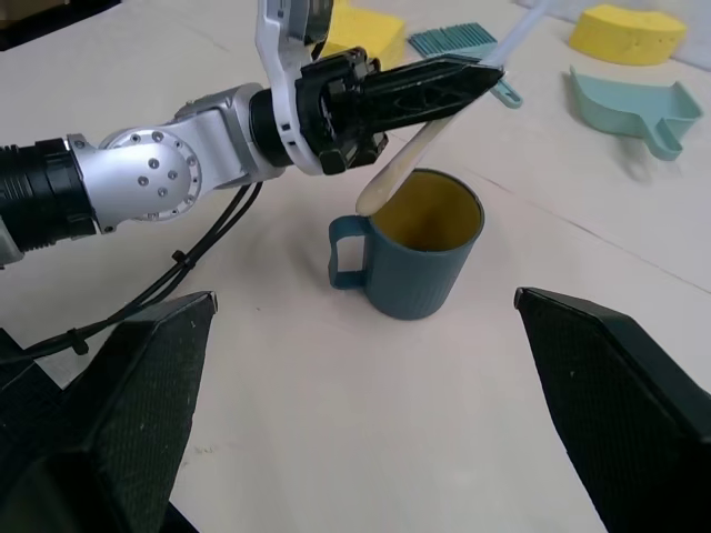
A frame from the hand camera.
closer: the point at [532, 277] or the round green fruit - Not in this picture.
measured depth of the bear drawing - Not found.
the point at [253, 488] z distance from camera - 273 mm.
